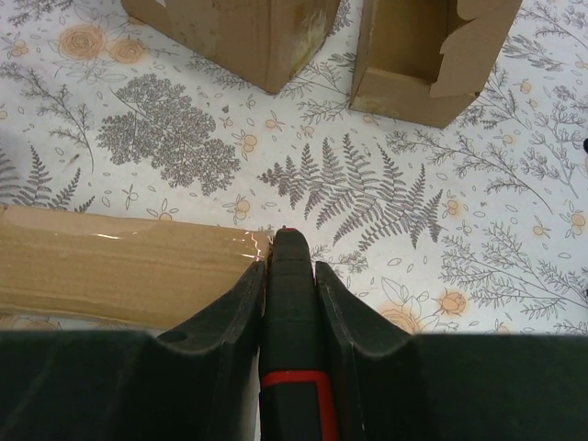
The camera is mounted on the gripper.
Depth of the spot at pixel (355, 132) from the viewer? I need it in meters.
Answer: ~0.321 meters
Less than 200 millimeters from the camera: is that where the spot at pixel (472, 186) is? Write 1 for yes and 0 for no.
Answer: 0
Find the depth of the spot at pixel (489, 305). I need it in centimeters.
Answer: ~28.5 centimeters
